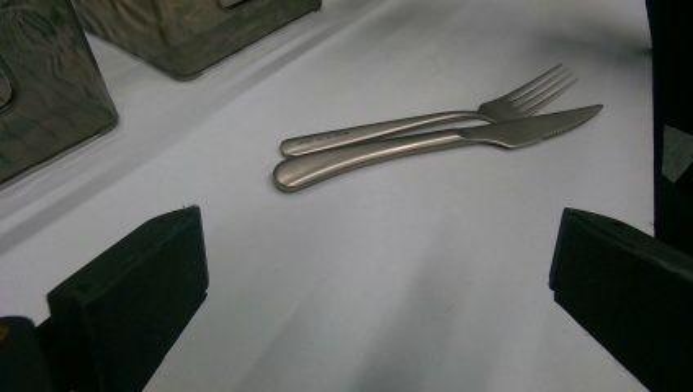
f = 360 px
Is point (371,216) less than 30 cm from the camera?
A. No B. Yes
B.
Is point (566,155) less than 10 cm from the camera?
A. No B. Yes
A.
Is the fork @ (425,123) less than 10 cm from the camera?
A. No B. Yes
A.
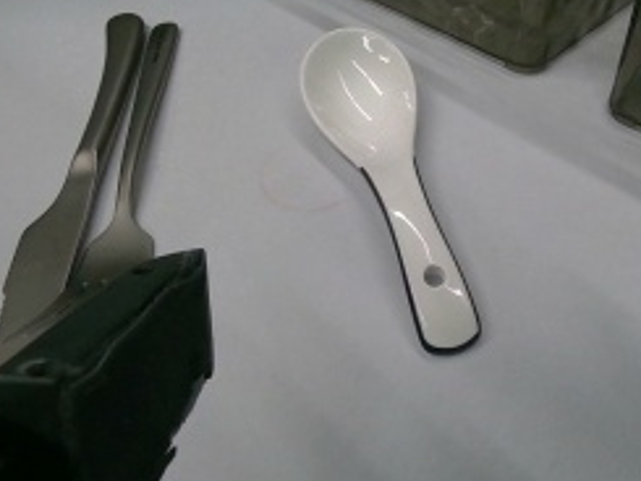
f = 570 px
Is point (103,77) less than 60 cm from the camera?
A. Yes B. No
A.
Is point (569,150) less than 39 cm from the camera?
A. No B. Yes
B.
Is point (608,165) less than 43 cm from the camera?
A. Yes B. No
A.
